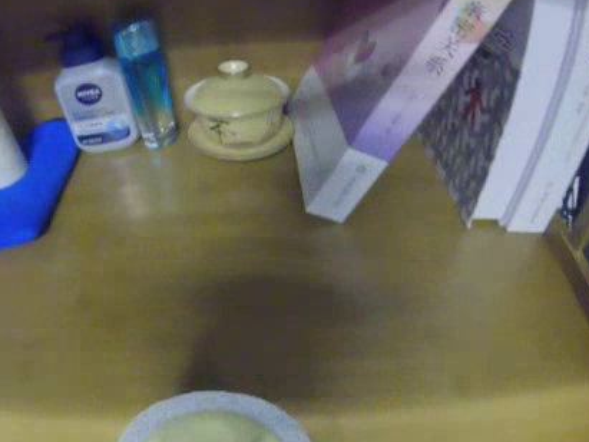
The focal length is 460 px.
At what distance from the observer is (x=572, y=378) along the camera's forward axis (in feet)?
0.767

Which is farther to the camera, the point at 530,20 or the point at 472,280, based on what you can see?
the point at 472,280

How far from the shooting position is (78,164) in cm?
38.2

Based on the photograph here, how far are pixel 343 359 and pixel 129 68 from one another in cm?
28.5

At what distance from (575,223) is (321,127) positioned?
19.8cm

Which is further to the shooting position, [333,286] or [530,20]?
[333,286]

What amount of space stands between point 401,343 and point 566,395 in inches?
4.59

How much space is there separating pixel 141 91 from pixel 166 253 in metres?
0.161

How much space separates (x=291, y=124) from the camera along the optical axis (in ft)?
1.275

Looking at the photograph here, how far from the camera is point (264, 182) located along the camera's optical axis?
0.358 m

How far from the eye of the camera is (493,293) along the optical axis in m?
0.281

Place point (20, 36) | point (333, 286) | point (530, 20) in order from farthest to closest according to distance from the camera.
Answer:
point (20, 36), point (333, 286), point (530, 20)

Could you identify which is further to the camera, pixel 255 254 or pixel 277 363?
pixel 255 254

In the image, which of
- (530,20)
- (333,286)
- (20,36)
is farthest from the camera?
(20,36)

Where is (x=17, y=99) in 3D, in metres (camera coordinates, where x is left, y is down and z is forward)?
(0.247, -0.144, 0.364)

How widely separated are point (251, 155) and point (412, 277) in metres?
0.166

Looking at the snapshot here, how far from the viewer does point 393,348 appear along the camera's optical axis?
24.9 cm

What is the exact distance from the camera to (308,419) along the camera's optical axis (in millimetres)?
214

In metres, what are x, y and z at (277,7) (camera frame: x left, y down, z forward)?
(0.004, -0.202, 0.340)

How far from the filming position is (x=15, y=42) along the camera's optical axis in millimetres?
317

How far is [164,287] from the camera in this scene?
0.277 metres

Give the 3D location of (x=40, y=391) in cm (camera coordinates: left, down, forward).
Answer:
(14.3, 10.8, 21.6)

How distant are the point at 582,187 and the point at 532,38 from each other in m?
0.131
